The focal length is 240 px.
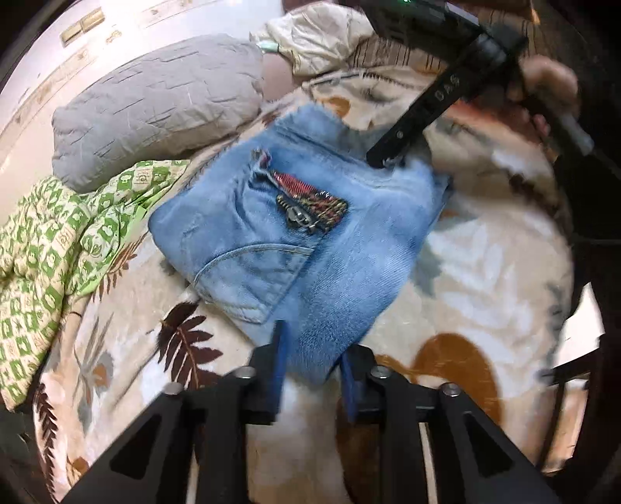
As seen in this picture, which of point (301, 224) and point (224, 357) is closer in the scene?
point (301, 224)

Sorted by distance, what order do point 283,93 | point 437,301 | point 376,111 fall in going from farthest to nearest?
point 283,93
point 376,111
point 437,301

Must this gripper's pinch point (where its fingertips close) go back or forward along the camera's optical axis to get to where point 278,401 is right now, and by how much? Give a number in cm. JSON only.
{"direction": "back", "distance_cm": 5.7}

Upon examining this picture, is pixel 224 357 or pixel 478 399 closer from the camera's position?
pixel 478 399

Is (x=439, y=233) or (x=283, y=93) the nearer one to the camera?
(x=439, y=233)

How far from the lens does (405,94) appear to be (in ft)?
1.247

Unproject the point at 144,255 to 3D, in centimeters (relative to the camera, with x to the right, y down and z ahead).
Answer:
(-23.1, -1.5, 27.8)

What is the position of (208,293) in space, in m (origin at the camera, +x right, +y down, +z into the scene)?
(-0.069, 0.019, 0.153)

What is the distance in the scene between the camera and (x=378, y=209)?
0.414ft

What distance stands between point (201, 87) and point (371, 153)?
0.447 m

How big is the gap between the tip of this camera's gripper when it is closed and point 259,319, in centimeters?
2.8

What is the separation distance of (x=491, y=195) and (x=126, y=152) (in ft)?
1.963

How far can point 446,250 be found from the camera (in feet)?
0.531

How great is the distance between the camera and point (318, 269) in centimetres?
12.1

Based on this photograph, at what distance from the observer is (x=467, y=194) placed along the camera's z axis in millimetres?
187

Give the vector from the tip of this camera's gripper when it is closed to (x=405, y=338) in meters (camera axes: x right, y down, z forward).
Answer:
(0.060, 0.010, 0.005)

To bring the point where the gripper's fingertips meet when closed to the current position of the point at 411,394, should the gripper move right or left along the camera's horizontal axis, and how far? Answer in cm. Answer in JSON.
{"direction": "right", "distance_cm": 3.4}

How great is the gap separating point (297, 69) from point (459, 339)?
0.814 metres

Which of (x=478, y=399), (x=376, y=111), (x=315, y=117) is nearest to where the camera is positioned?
(x=478, y=399)

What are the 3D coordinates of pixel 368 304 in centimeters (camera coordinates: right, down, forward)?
(2.7, 1.8, 10.8)

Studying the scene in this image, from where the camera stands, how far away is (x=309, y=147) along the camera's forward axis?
0.182m

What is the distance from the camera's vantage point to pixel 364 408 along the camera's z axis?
0.066m

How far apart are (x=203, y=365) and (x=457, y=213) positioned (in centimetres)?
24.7

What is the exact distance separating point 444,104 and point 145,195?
18.92 inches

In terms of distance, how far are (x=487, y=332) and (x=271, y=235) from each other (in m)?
0.153

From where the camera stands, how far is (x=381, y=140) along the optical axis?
0.159 meters

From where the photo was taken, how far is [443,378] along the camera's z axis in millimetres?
114
